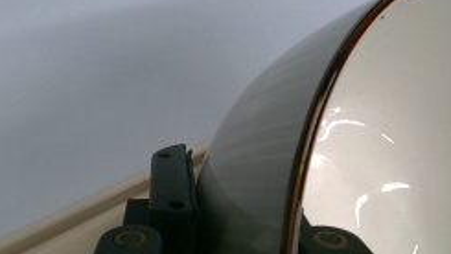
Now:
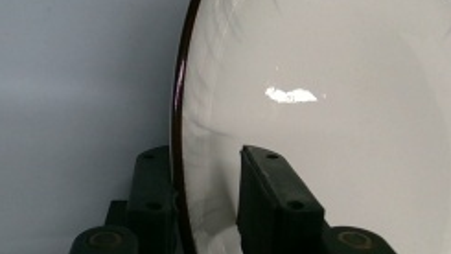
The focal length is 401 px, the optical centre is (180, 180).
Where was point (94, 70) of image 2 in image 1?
out of view
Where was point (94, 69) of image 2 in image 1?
out of view
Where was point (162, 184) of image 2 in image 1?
on the gripper
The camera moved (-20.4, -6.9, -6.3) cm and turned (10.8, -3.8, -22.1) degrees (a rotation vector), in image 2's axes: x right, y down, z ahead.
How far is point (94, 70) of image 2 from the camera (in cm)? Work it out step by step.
Match in image 1: out of view, so can't triangulate
Estimated depth ≈ 10.5 cm
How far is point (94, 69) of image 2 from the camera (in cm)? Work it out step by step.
Match in image 1: out of view, so can't triangulate
Estimated depth ≈ 10.5 cm
